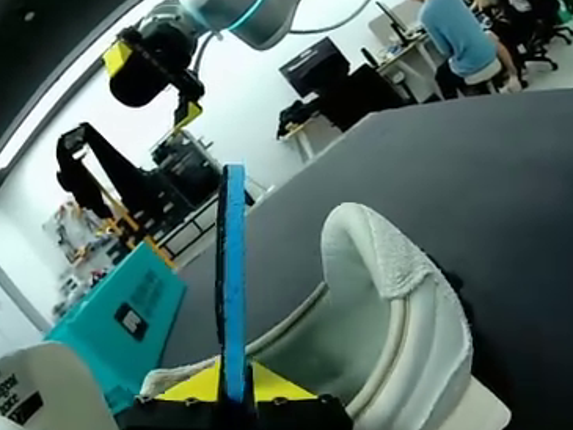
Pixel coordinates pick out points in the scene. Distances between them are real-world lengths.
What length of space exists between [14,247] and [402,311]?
12.824 feet

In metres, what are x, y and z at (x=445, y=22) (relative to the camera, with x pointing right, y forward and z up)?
(1.135, 1.819, 1.320)

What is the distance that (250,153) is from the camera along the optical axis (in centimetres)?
307.1

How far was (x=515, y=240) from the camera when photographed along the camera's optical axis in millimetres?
198

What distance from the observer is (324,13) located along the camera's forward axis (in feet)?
9.68

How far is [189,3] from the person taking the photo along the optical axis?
16.94 inches

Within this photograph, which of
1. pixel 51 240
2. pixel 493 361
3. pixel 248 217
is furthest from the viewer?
pixel 51 240

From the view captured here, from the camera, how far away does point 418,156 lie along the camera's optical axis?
446 millimetres

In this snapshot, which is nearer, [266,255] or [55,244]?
[266,255]

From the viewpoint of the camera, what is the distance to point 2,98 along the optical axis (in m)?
2.24

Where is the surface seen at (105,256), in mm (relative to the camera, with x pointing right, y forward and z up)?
(-1808, 2972, -405)

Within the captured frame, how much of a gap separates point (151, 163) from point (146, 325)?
2758mm

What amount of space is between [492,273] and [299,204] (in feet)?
1.56

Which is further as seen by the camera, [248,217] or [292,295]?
[248,217]

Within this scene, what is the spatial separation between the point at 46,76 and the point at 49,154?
2.894 feet

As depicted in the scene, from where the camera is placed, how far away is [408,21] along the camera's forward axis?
9.736 ft

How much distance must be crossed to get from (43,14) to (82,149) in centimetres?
167.8

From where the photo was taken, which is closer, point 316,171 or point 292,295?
point 292,295

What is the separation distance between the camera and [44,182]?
284.6cm

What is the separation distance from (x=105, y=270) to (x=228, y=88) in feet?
6.94

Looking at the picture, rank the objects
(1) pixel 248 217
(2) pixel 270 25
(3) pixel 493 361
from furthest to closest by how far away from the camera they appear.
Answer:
(1) pixel 248 217
(2) pixel 270 25
(3) pixel 493 361

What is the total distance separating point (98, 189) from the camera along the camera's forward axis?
7.062 feet

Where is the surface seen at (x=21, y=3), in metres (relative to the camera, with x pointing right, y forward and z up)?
(-2.226, 1.776, 1.986)
